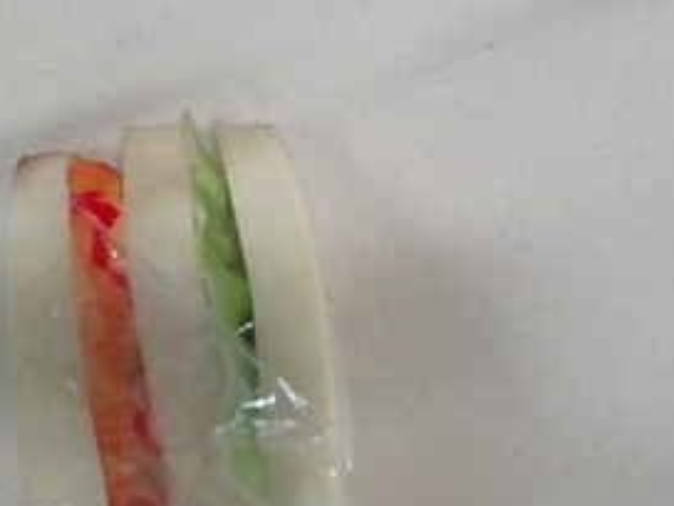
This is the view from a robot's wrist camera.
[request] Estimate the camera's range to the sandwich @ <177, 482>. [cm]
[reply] 12.1
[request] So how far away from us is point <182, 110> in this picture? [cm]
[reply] 18.0
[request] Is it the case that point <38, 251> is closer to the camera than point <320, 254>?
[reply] Yes
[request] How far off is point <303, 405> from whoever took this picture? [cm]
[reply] 12.6
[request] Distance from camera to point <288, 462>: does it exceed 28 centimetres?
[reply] No
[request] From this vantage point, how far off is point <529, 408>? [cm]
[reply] 18.9
